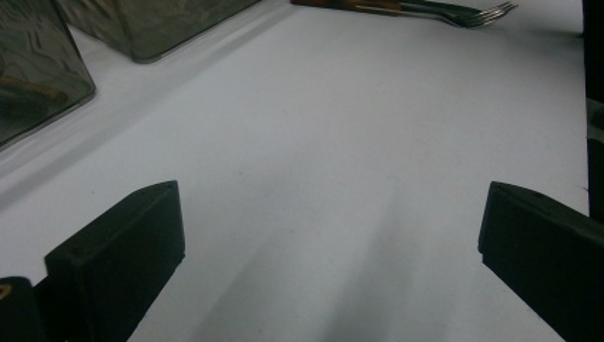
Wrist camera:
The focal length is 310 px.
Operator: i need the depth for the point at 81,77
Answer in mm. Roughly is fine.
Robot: 164 mm.
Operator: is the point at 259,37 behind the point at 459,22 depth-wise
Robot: No.
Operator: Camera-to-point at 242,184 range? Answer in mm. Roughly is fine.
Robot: 151 mm.
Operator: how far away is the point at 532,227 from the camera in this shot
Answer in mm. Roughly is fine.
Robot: 66 mm.
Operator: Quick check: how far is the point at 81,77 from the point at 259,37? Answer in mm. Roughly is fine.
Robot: 120 mm.
